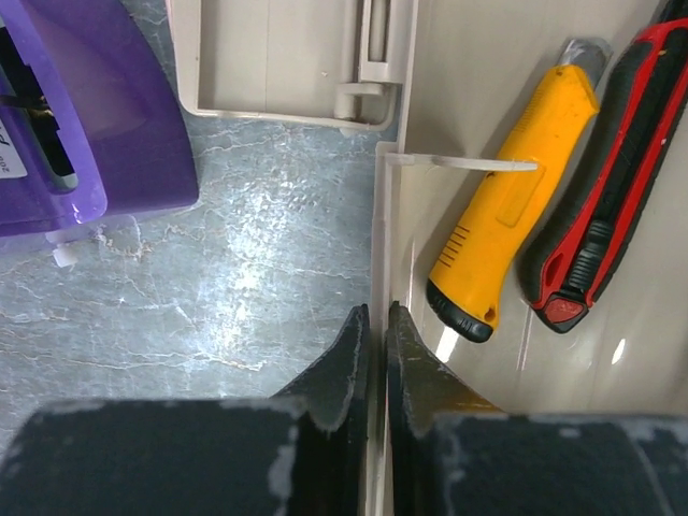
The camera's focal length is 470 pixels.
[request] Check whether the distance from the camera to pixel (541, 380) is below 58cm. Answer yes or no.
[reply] Yes
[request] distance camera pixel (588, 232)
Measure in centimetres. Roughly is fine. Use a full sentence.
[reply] Pixel (588, 232) lies at roughly 20cm from the camera.
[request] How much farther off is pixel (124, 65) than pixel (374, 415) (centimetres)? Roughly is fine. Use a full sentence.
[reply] The additional distance from the camera to pixel (124, 65), beyond pixel (374, 415), is 7cm.
